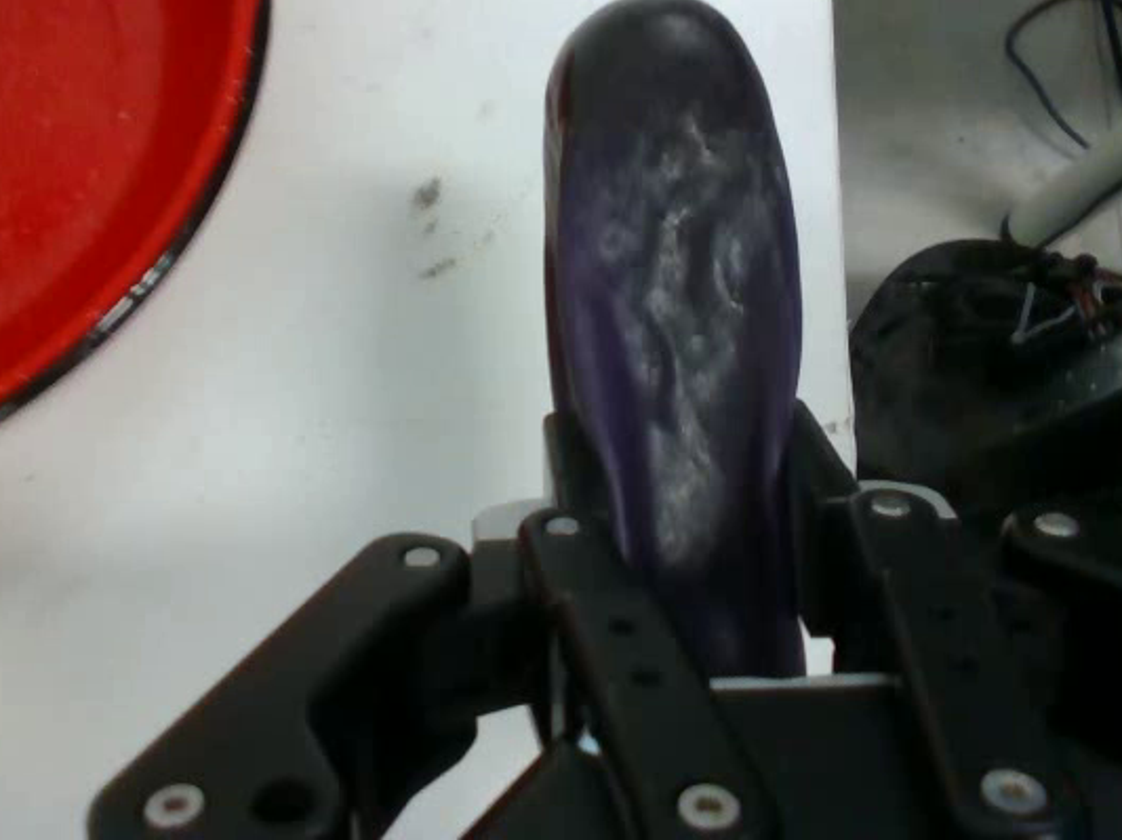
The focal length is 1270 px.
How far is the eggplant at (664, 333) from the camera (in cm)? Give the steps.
Actual span ≈ 3.6 cm
Opposite edges: (548, 335), (801, 331)
Apparent span = √((801 - 548)² + (335 - 331)²) = 253 px
Distance = focal length · actual span / apparent span = 1270 · 3.6 / 253 = 18.1 cm
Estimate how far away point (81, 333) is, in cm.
28.6
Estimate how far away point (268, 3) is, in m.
0.312
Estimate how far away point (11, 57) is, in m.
0.330
